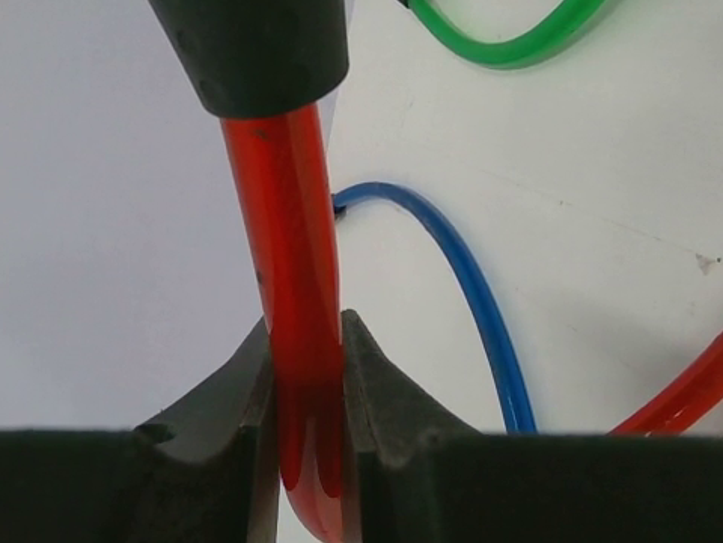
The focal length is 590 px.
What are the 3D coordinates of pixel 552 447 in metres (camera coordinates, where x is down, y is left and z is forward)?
(0.010, -0.011, 0.035)

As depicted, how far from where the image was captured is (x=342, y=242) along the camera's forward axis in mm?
522

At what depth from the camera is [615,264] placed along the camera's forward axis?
230 millimetres

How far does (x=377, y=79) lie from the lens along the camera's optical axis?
472 millimetres

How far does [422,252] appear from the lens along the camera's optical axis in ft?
1.237

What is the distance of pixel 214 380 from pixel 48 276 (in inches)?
20.37

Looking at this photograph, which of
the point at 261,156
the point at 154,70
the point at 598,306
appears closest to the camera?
the point at 261,156

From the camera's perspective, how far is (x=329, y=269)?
0.088 m

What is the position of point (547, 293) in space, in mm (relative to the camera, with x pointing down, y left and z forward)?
(9, -82, 265)

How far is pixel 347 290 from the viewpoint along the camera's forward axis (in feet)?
1.645

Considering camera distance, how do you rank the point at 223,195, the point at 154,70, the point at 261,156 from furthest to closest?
the point at 223,195, the point at 154,70, the point at 261,156

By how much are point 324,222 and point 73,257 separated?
0.527 meters

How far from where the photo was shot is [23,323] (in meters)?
0.542

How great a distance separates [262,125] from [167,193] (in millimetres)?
512

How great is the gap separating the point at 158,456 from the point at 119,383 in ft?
2.010

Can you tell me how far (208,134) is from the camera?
539mm

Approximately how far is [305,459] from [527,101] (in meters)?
0.231

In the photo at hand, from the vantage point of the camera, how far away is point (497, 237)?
302 mm

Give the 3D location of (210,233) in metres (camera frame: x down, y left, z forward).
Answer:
(-0.038, 0.150, 0.573)

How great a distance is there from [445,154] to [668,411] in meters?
0.211

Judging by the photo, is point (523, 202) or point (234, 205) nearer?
point (523, 202)

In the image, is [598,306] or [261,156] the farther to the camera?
[598,306]

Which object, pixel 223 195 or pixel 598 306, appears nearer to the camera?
pixel 598 306
